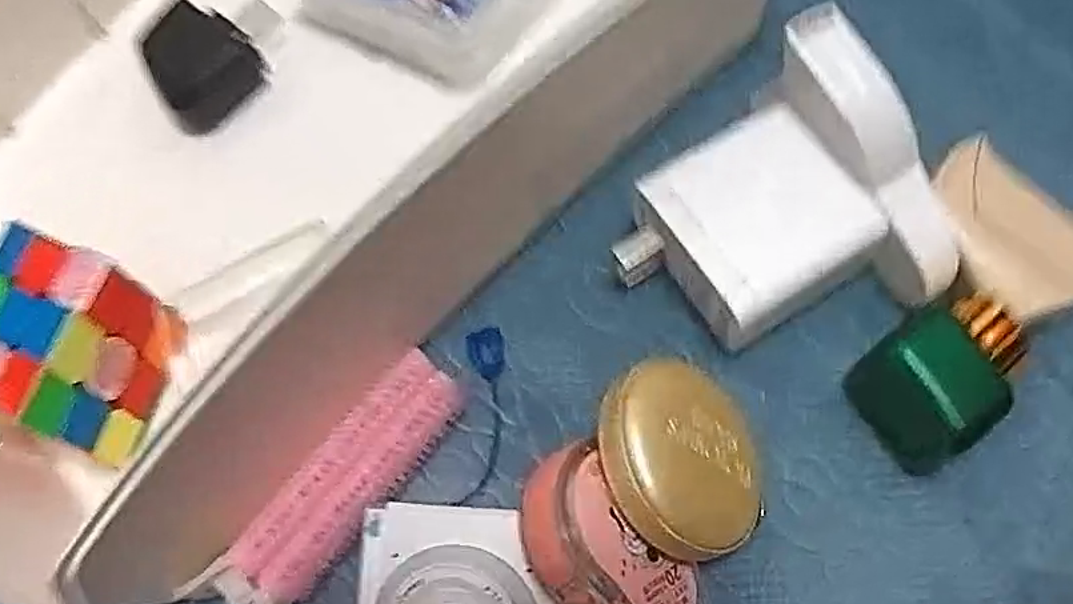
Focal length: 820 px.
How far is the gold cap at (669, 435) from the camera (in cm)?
20.9
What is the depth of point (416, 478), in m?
0.235
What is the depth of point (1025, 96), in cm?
26.4
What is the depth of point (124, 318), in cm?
21.0
